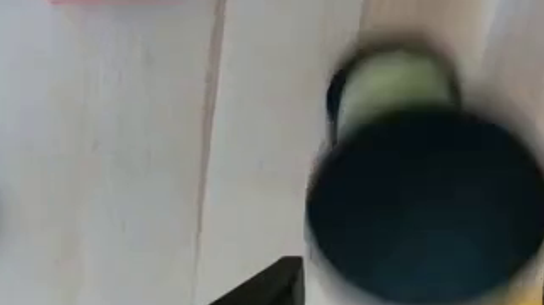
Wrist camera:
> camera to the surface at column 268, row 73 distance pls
approximately 19.4 centimeters
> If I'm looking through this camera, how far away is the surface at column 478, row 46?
approximately 18.1 centimeters
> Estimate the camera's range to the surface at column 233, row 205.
approximately 20.9 centimeters
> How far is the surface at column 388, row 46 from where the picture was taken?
approximately 18.5 centimeters
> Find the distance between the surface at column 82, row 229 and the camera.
approximately 22.0 centimeters
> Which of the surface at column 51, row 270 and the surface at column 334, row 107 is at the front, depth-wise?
the surface at column 334, row 107
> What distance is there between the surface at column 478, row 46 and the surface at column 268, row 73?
approximately 7.2 centimeters
